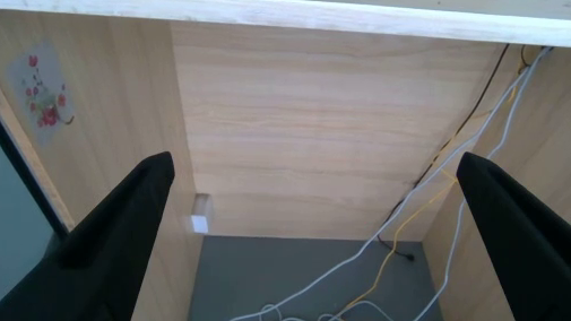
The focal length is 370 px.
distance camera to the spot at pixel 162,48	69cm
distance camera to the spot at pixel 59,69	39cm
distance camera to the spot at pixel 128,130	56cm
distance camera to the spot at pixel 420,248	121cm
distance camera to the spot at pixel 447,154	97cm
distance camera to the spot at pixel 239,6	22cm
